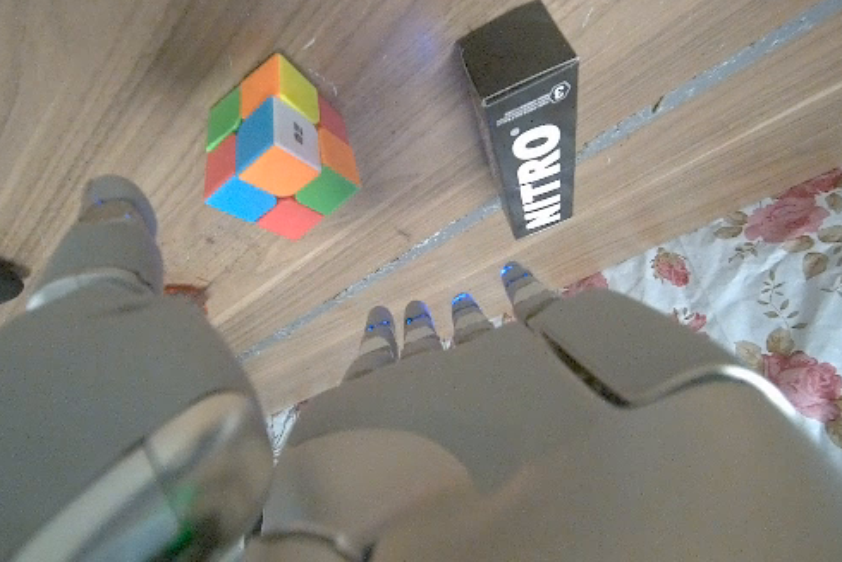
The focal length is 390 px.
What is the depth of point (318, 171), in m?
0.17
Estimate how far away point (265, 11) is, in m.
0.16
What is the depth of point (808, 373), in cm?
35.0
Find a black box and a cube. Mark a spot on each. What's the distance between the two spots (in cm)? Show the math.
Black box: pixel (519, 57), depth ≈ 16.7 cm
Cube: pixel (279, 165), depth ≈ 15.9 cm
Difference in the image plane ≈ 11.2 cm
Depth difference = 16.7 − 15.9 = 0.8 cm
Distance = √(difference in the image plane² + depth difference²) = √(11.2² + 0.8²) = 11.2 cm
